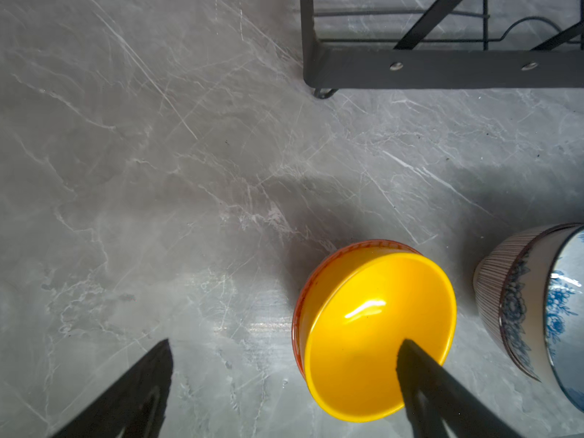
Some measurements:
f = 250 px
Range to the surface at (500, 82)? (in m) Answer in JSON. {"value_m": 0.199}
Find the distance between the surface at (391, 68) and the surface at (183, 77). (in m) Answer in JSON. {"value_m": 0.162}
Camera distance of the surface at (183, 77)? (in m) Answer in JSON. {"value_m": 0.201}
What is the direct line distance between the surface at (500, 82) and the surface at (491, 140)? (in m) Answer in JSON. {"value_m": 0.053}
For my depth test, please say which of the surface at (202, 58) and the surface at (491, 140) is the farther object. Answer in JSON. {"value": "surface at (491, 140)"}
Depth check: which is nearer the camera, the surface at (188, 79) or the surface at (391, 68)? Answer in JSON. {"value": "surface at (391, 68)"}
